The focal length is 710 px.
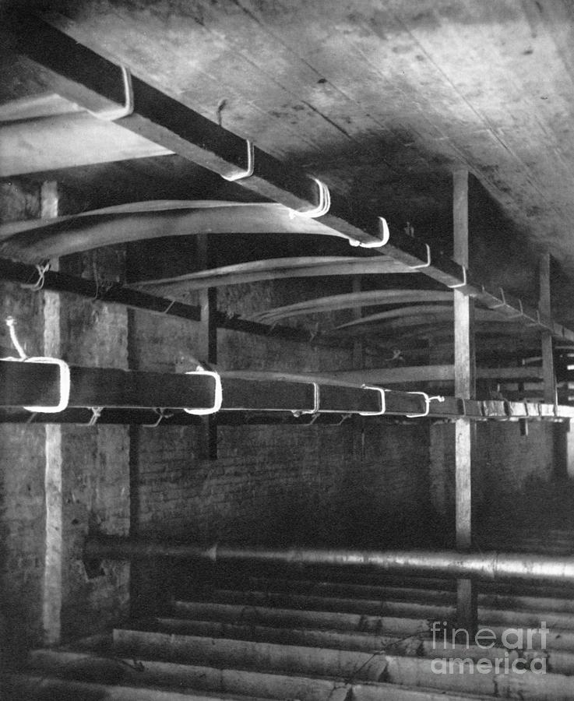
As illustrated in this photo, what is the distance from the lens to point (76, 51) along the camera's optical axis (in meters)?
1.20

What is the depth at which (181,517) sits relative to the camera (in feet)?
15.5

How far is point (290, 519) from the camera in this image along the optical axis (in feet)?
19.6

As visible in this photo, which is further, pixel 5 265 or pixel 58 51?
pixel 5 265

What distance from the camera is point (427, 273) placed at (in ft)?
9.48

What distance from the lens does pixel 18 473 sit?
11.9 ft

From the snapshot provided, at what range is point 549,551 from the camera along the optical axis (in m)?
5.03

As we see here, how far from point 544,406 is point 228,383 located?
10.7 feet

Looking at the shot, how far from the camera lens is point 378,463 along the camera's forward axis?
7.61 m

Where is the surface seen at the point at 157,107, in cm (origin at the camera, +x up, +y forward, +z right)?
(47, 139, -25)

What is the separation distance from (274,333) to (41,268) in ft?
8.58

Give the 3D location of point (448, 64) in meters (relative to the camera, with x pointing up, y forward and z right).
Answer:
(1.00, 2.49, 0.57)

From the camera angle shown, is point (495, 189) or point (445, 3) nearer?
point (445, 3)

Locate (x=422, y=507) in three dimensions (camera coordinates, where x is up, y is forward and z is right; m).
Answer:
(-1.87, 8.52, 1.62)

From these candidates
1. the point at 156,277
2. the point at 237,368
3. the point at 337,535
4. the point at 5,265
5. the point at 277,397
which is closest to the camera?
the point at 277,397

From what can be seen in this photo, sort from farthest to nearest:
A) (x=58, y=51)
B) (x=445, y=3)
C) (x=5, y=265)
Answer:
1. (x=5, y=265)
2. (x=445, y=3)
3. (x=58, y=51)

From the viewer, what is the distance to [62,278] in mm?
3525

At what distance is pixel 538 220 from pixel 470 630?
248 centimetres

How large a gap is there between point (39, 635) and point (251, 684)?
51.4 inches

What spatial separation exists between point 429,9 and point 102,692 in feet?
9.44

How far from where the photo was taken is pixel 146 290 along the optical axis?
400 centimetres

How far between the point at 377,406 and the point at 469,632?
3.89ft

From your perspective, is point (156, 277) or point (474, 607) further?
point (156, 277)
